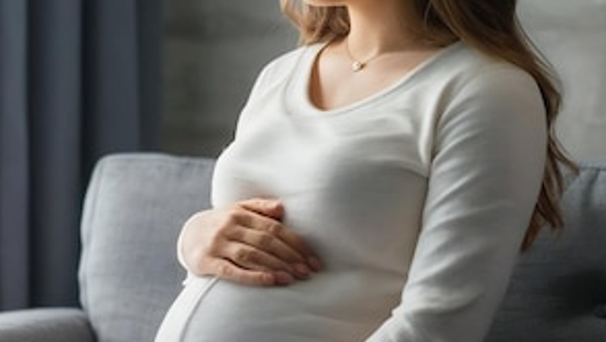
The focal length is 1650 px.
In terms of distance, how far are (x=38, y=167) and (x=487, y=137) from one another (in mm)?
1330

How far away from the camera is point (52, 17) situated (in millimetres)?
2810

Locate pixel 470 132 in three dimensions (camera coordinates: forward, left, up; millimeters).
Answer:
(1675, -168, 39)

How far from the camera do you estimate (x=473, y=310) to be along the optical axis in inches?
64.8

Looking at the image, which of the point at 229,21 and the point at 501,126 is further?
the point at 229,21

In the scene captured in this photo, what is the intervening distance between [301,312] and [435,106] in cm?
26

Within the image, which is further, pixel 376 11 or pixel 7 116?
pixel 7 116

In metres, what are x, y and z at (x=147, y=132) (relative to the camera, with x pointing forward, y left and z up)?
(2.96, 0.28, 0.07)

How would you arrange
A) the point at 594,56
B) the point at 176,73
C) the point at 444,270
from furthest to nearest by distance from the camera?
1. the point at 176,73
2. the point at 594,56
3. the point at 444,270

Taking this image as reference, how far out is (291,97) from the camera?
75.3 inches

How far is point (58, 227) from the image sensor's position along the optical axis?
2.84 m

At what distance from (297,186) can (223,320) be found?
16 cm

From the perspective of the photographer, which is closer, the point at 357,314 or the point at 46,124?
the point at 357,314

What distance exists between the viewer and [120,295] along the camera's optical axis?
2.32 metres

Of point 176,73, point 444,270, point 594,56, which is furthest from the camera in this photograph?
point 176,73

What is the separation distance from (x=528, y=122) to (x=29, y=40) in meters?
1.34

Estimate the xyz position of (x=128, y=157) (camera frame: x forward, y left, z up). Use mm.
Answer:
(2421, 257, 20)

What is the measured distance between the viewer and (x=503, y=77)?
1718 mm

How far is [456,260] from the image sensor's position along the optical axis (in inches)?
64.5

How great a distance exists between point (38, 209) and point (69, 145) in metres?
0.12

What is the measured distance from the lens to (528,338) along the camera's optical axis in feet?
6.69

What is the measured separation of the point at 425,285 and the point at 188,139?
55.4 inches

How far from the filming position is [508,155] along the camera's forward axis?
1.67m
